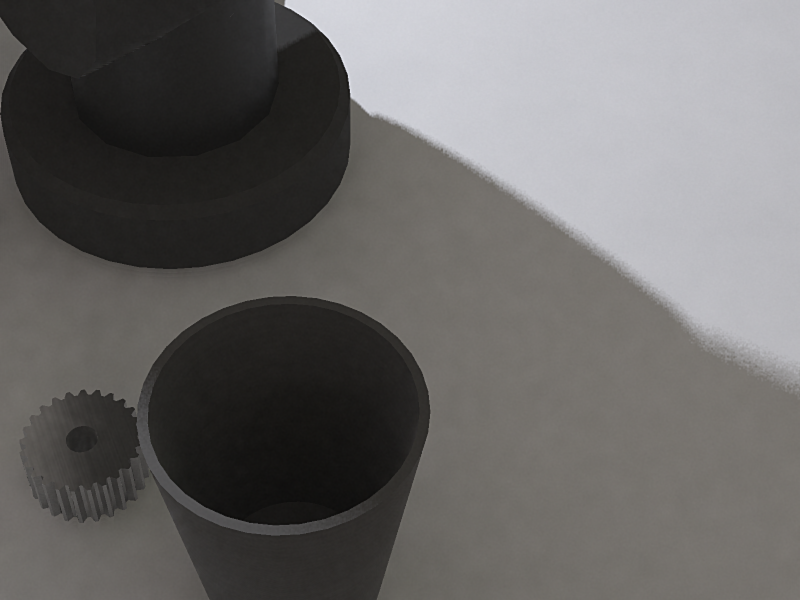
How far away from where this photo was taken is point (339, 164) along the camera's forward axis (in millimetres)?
568

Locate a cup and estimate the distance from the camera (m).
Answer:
(285, 447), 0.463 m

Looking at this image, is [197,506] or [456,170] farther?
[456,170]

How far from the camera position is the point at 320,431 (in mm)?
456

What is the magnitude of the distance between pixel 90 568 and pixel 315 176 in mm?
172

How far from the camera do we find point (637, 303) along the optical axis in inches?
21.51

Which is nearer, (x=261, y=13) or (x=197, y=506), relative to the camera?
(x=197, y=506)

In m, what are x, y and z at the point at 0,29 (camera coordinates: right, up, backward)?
(-0.178, 0.121, -0.639)

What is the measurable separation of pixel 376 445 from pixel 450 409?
0.245 feet

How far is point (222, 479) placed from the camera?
456 millimetres

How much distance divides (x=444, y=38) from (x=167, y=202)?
177 millimetres

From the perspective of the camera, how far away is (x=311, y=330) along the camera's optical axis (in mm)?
427

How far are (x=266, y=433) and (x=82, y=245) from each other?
0.447 feet

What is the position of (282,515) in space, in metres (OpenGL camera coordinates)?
(-0.039, -0.072, -0.478)

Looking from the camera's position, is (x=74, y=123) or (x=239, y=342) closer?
(x=239, y=342)

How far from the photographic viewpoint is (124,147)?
0.542 m

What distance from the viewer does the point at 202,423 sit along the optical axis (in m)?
0.435

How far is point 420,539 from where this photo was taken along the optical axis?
18.82 inches
